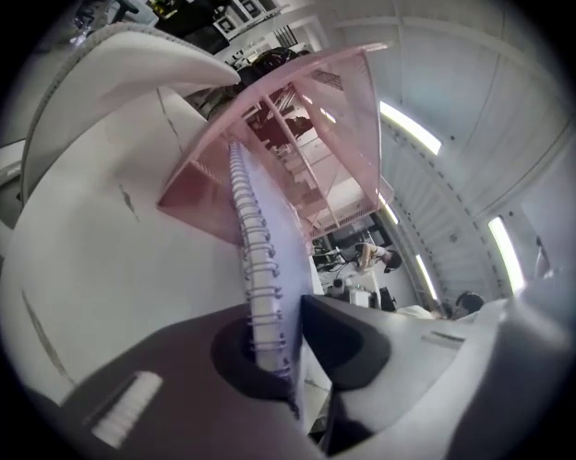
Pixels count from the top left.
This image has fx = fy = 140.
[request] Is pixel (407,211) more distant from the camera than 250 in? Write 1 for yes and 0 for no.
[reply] 0
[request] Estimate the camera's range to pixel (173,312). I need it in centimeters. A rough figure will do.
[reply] 10 cm
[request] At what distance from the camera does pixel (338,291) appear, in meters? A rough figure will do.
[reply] 0.25 m
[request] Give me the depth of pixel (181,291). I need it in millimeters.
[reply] 118 mm
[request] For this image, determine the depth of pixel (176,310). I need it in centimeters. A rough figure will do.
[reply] 10 cm
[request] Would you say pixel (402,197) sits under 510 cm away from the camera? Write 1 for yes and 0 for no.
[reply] 1
